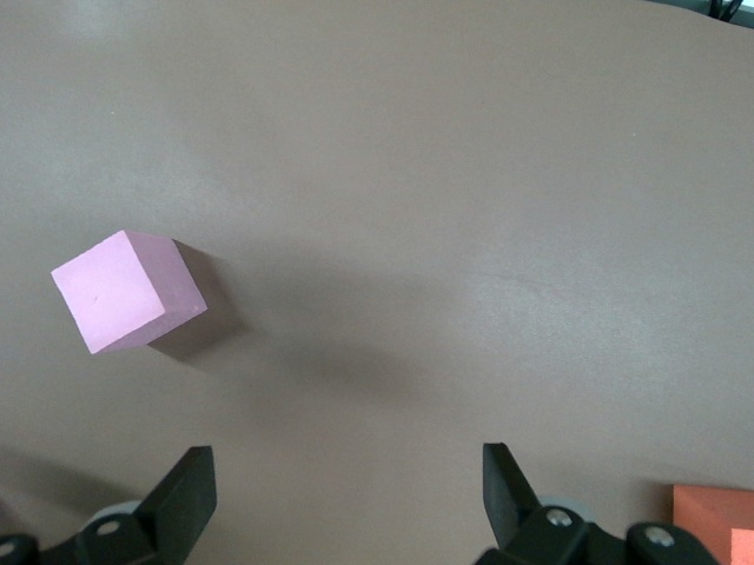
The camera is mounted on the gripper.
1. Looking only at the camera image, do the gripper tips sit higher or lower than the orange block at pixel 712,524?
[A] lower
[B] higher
B
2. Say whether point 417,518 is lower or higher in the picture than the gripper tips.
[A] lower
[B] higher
A
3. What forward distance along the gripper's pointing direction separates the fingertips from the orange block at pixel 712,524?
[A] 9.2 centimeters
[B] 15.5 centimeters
A
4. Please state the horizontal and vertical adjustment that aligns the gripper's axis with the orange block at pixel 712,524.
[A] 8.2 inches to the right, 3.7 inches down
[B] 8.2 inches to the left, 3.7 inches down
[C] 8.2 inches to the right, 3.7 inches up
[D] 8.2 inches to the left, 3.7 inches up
A
